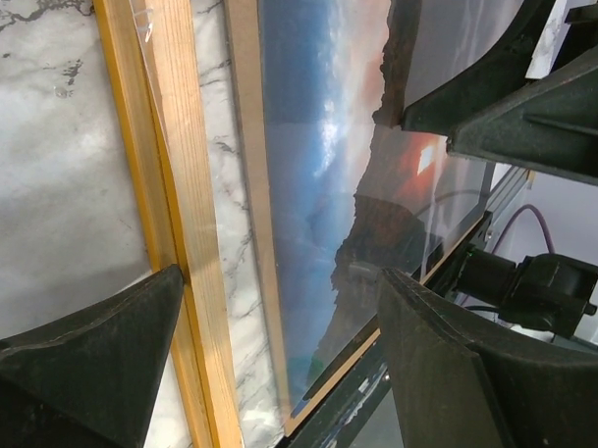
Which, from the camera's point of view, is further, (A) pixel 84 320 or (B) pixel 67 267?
(B) pixel 67 267

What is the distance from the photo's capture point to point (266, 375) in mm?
249

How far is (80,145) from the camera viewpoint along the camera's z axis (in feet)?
0.40

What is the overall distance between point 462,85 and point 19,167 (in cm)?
25.2

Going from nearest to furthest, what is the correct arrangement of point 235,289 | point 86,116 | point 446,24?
point 86,116 → point 235,289 → point 446,24

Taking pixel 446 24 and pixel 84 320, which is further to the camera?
pixel 446 24

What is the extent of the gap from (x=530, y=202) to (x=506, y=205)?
0.14 m

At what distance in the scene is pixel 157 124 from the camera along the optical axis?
129 millimetres

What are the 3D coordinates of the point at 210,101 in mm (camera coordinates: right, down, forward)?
(-35, -48, 152)

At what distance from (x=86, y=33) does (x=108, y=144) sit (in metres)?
0.03

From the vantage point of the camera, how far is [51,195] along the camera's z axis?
0.12 metres

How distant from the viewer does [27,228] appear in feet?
0.39

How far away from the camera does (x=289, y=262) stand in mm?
223

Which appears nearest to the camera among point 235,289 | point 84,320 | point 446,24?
point 84,320

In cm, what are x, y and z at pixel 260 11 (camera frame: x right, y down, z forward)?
(-1.5, -8.5, 15.4)

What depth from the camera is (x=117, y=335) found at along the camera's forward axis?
0.09 metres

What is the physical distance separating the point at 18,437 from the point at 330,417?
344 mm

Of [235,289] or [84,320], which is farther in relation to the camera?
[235,289]

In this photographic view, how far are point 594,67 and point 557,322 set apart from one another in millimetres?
328

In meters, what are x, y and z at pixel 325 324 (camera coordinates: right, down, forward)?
(0.019, 0.074, 0.282)

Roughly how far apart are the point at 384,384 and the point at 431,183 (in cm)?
24.7

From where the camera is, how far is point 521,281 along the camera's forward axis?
0.44m

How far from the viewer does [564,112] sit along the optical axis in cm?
18.6
